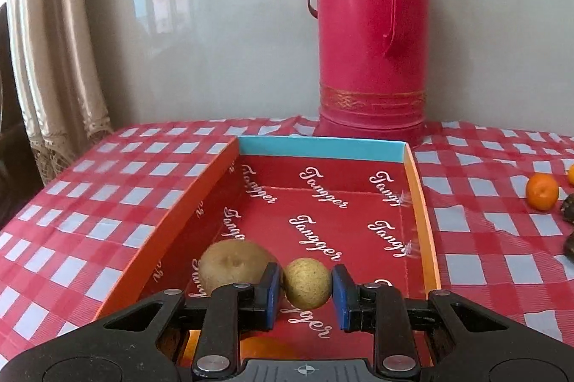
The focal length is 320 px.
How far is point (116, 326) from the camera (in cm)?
7.2
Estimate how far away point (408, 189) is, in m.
0.26
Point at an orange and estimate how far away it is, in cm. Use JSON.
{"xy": [540, 188], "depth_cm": 25.7}
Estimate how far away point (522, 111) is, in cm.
45.2
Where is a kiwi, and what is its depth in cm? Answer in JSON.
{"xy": [229, 261], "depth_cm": 16.5}
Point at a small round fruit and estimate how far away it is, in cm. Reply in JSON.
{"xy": [307, 280], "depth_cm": 12.6}
